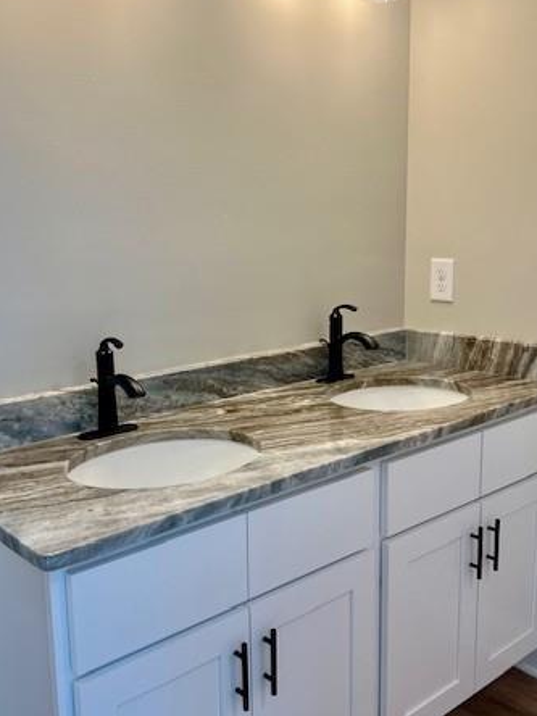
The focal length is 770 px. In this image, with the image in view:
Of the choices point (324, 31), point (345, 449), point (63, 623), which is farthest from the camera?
point (324, 31)

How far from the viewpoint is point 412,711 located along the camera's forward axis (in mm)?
1715

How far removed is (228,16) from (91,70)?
1.32 ft

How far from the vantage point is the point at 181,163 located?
1.74 metres

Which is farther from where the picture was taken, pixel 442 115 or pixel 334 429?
pixel 442 115

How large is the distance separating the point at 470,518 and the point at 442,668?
0.35 meters

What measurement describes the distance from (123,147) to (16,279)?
0.37 meters

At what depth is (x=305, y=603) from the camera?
56.6 inches

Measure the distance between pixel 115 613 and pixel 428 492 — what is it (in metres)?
0.77

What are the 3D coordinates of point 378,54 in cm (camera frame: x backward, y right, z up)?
(-213, 31, 85)

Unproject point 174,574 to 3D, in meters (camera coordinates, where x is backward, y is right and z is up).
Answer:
(-1.22, -0.15, -0.34)

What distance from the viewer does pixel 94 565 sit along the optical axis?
1.12 meters

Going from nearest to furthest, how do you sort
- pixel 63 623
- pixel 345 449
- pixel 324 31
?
pixel 63 623
pixel 345 449
pixel 324 31

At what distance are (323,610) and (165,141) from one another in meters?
1.05

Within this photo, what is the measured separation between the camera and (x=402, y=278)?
2321 millimetres

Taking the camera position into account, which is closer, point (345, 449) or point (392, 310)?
point (345, 449)

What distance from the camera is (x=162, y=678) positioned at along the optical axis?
1221 mm

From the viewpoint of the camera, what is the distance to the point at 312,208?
204 centimetres

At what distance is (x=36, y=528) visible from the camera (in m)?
1.13

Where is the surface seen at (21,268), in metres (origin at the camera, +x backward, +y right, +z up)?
(-1.52, -0.49, 0.18)

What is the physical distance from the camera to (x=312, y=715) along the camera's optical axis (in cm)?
149

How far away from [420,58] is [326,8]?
1.15 feet

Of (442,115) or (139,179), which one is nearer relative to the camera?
(139,179)
